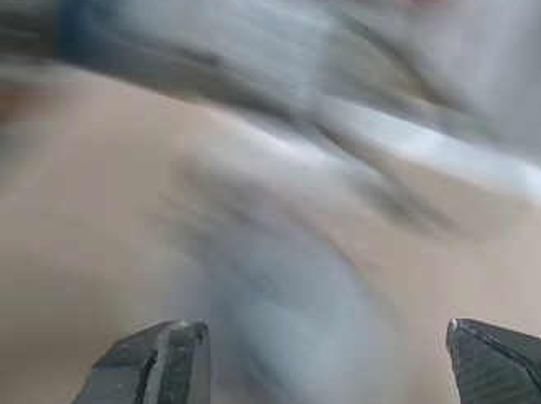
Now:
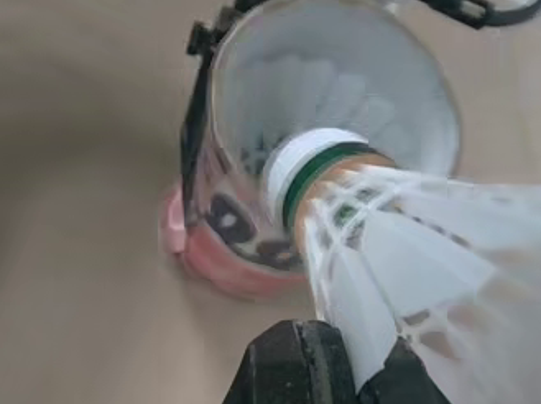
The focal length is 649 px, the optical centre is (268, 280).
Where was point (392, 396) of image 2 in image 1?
on the gripper
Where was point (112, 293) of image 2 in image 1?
out of view
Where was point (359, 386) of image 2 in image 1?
on the gripper
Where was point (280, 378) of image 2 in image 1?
on the gripper
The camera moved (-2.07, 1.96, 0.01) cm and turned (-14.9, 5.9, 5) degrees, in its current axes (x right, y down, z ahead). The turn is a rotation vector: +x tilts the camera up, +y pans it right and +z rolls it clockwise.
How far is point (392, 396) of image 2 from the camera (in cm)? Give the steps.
Same point in image 1: it moves with the camera, so can't triangulate
Depth by eye: about 6.9 cm
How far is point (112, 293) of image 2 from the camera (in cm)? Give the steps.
Same point in image 1: out of view, so can't triangulate
Depth by eye: about 27.6 cm
